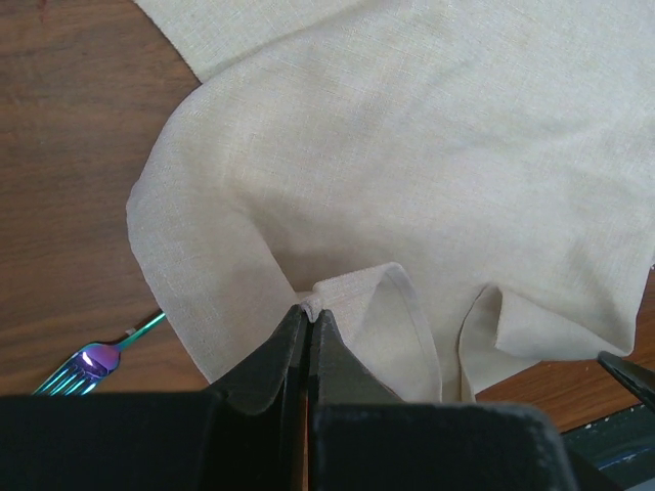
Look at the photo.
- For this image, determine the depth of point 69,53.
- Approximately 20.0 centimetres.
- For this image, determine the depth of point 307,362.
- Approximately 9.6 centimetres.
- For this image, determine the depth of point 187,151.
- Approximately 22.0 centimetres.
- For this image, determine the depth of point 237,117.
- Approximately 22.9 centimetres.
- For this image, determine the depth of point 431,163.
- Approximately 27.2 centimetres.
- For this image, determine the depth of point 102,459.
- Approximately 3.0 centimetres.
